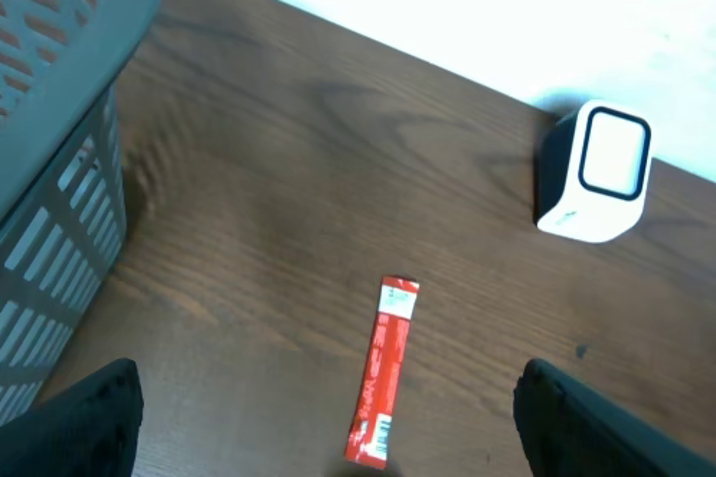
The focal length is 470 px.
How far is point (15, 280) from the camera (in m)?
0.196
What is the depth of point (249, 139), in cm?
45.4
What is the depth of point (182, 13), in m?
0.488
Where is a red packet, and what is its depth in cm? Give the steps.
Position in the image: (368, 443)
Endpoints: (366, 368), (400, 375)
Apparent size = √((400 - 366)² + (375 - 368)²) = 35 px
Actual size ≈ 3.0 cm
Distance = focal length × actual size / apparent size = 470 × 3.0 / 35 = 40.3 cm
